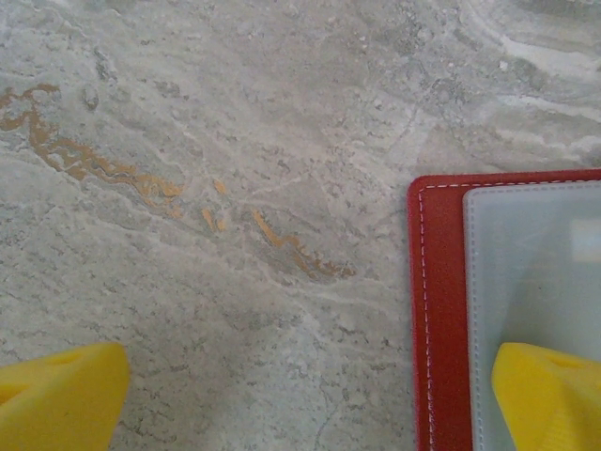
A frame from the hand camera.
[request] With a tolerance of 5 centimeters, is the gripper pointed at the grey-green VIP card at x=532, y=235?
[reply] No.
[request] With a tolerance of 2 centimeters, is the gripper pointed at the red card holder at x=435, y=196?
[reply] No.
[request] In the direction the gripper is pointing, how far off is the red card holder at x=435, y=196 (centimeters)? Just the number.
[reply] 2.8
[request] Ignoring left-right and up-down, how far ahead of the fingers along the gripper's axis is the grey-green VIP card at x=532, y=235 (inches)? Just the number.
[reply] 0.9
